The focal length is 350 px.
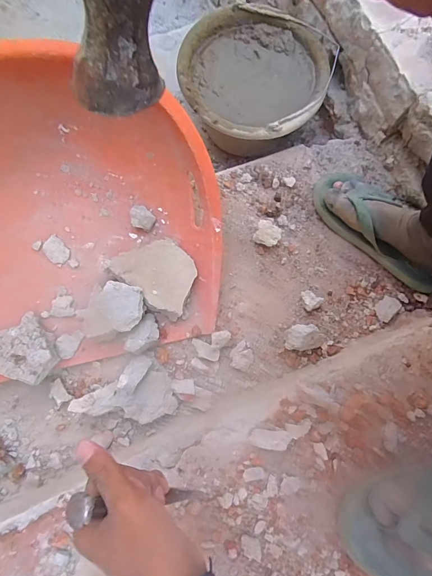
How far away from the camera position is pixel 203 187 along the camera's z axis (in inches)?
20.48

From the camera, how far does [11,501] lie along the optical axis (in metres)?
0.501

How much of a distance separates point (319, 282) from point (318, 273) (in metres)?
0.015

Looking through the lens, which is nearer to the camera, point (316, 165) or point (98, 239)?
point (98, 239)

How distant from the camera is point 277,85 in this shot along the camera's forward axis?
2.106 ft

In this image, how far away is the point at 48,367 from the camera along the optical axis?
0.509 metres

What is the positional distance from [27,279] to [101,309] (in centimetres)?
13.7

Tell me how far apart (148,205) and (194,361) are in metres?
0.271

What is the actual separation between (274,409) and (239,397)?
5.33 inches

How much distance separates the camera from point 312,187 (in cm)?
62.3

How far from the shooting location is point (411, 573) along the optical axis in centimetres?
36.2

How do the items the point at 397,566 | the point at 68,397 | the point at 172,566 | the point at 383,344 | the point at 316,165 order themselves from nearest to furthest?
the point at 172,566, the point at 397,566, the point at 383,344, the point at 68,397, the point at 316,165

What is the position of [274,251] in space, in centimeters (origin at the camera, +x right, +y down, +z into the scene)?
(9.8, -6.1, 60.0)

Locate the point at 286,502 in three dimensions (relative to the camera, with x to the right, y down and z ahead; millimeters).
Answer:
(79, 240, 397)

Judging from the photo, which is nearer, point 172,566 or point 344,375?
point 172,566

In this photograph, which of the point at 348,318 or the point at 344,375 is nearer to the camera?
the point at 344,375

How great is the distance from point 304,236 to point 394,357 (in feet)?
0.834

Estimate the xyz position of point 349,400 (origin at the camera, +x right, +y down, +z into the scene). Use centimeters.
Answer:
(15.7, 13.2, 41.7)

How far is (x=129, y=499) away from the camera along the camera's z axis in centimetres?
24.4

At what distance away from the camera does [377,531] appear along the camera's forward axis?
374mm

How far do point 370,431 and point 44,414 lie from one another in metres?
0.458

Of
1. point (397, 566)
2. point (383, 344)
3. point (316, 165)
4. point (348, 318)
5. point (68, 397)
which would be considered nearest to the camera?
point (397, 566)

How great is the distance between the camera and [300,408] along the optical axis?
16.23 inches
